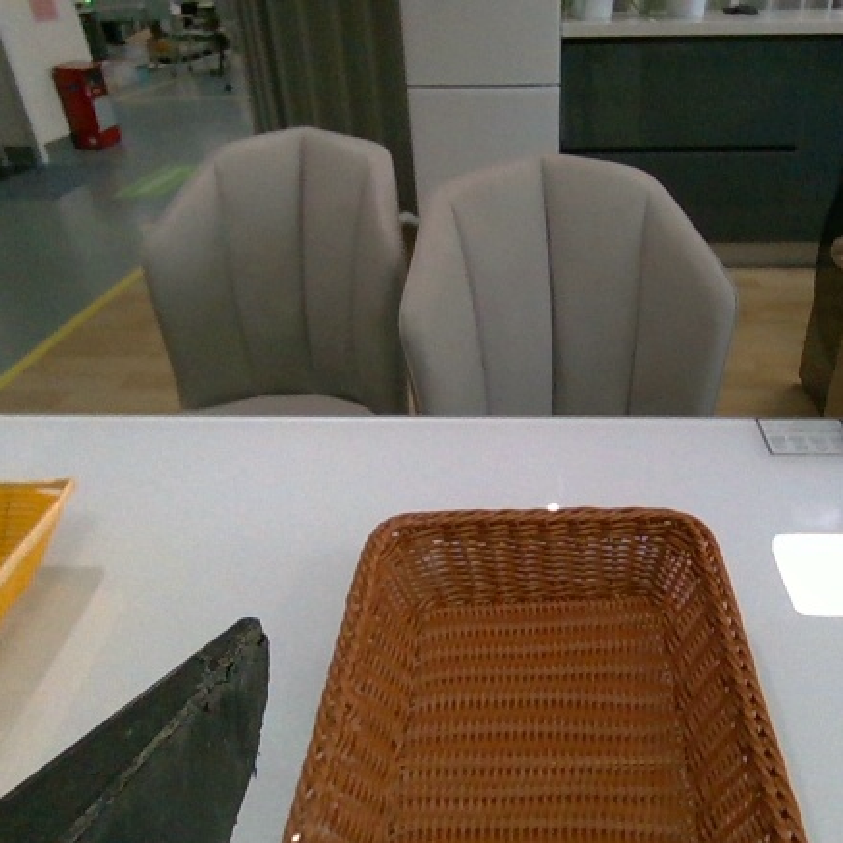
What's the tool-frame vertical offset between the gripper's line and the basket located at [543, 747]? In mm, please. down by 312 millimeters
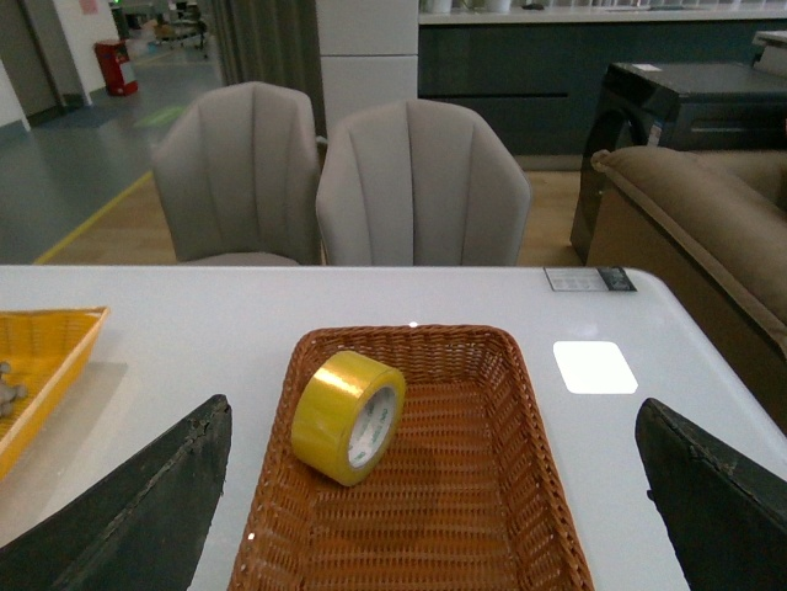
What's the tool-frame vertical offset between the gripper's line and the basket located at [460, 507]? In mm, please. down by 315 millimeters
